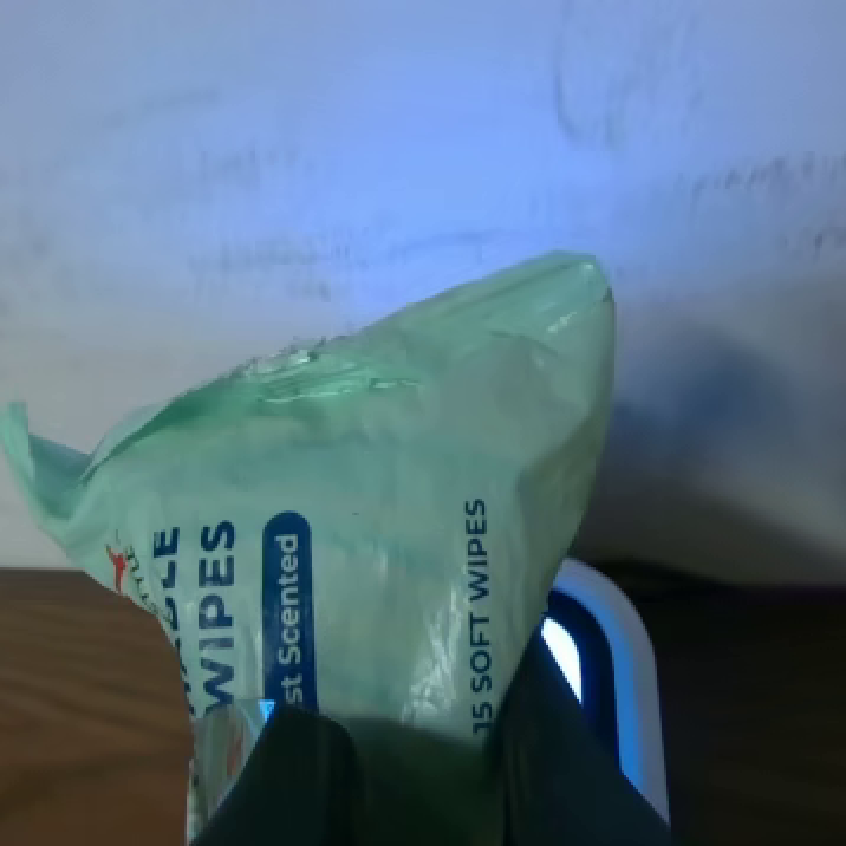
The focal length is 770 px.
Q1. Report fingertip-to-teal pack located at (329, 509) range. Roughly is fine. Use a full sentence.
A1. From the end effector fingertips to the teal pack located at (329, 509) it is 0.03 m.

